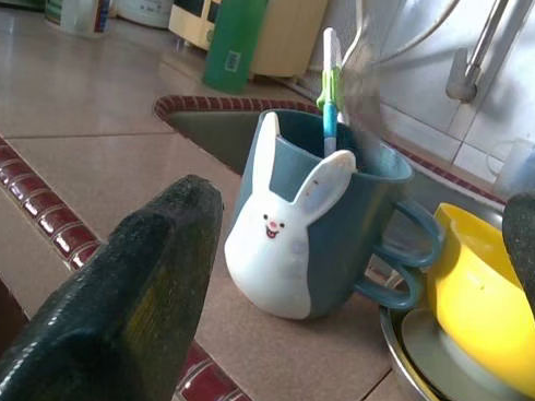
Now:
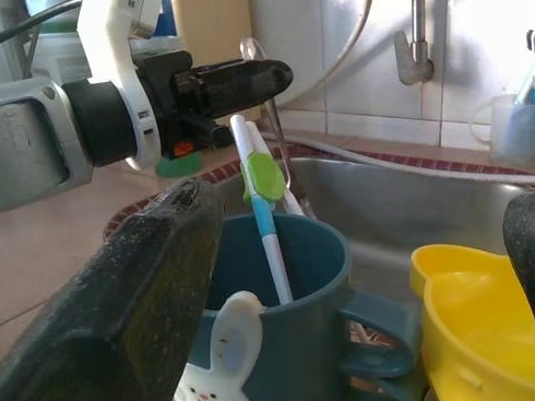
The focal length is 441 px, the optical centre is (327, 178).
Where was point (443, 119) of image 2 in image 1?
[465, 141]
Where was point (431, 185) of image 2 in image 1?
[435, 190]
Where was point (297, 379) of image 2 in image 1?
[345, 239]
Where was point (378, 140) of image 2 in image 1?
[400, 136]
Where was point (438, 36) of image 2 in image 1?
[491, 68]
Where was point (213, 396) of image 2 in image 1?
[282, 225]
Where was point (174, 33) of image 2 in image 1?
out of view
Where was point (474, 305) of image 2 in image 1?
hidden
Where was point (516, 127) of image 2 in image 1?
[527, 169]
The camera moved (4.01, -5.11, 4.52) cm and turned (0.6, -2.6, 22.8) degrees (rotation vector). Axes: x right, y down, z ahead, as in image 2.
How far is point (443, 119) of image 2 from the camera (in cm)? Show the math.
Match in image 1: (465, 141)
Lens distortion: small
With the camera's turn undone = (465, 141) rotated by (-0.6, 2.6, -22.8) degrees = (462, 90)
Disparity in y = 90 - 119 = -29 px
Pixels from centre = 90 - 178 = -88 px
Depth = (focal length * move down - pixels from centre * move ahead) / disparity = (441 * (-5.11) - (-88) * 4.52) / (-29) = (-2253.51 - (-397.76)) / (-29) = -1855.75 / (-29) = 64.0 cm
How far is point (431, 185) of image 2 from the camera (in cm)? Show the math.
Match in image 1: (435, 190)
Lens distortion: small
With the camera's turn undone = (435, 190) rotated by (-0.6, 2.6, -22.8) degrees = (453, 147)
Disparity in y = 147 - 185 = -38 px
Pixels from centre = 147 - 178 = -31 px
Depth = (focal length * move down - pixels from centre * move ahead) / disparity = (441 * (-5.11) - (-31) * 4.52) / (-38) = (-2253.51 - (-140.12)) / (-38) = -2113.39 / (-38) = 55.6 cm
